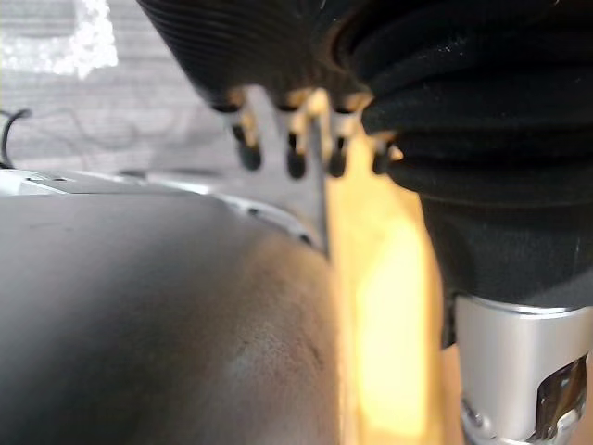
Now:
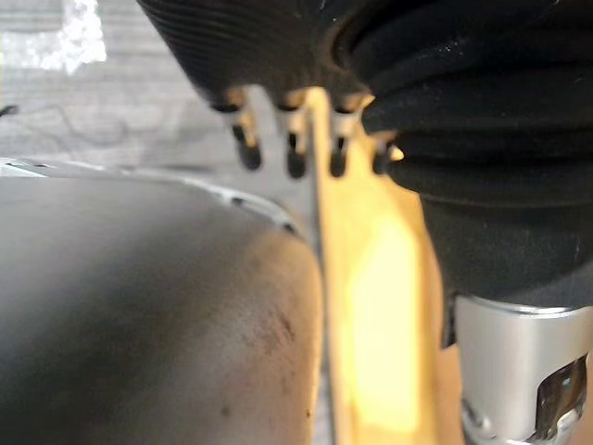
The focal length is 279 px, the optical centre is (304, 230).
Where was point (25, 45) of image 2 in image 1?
[38, 50]
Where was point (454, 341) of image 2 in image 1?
on the gripper
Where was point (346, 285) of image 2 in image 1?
[354, 288]
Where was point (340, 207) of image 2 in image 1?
[348, 210]
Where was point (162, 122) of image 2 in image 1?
[172, 126]
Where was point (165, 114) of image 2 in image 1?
[174, 118]
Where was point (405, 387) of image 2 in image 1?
[412, 391]
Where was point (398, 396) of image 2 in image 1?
[406, 400]
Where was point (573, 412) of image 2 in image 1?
on the gripper
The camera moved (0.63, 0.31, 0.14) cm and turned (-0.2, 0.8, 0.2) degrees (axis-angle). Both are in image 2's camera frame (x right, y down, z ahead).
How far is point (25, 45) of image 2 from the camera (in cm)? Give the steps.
In image 1: (38, 50)
Lens distortion: too large to triangulate
Depth by eye ~ 38.8 cm
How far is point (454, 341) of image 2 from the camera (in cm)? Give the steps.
In image 1: it moves with the camera, so can't triangulate
Depth by eye ~ 8.7 cm
